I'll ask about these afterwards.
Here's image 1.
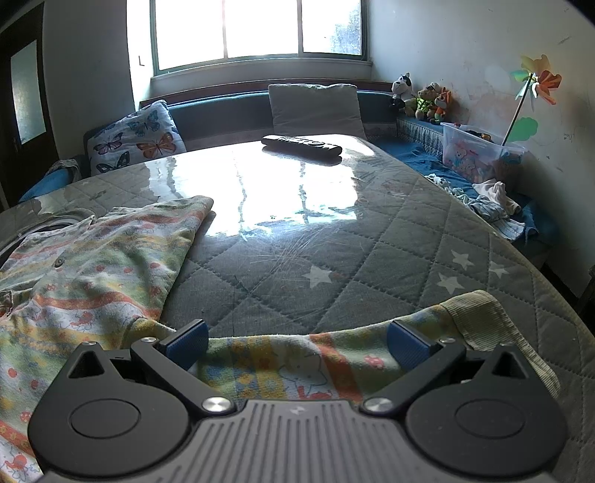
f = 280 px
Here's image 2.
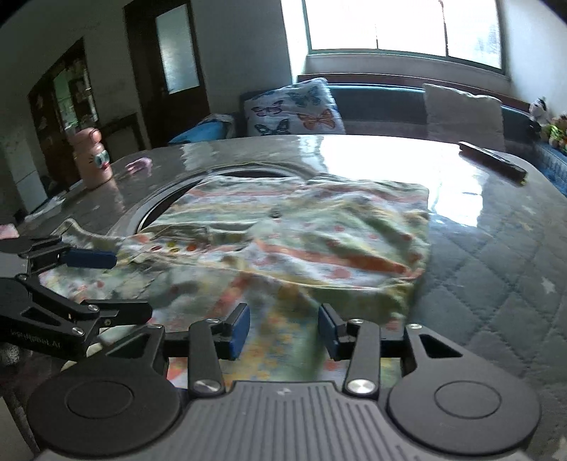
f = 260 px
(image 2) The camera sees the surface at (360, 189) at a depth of 306 mm.
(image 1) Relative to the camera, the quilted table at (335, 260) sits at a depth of 218 mm.
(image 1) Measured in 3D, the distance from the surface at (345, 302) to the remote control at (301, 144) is 354 mm.
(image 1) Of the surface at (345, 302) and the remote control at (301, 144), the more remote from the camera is the remote control at (301, 144).
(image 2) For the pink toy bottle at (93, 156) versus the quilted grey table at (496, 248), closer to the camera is the quilted grey table.
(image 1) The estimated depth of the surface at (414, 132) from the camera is 1596 mm.
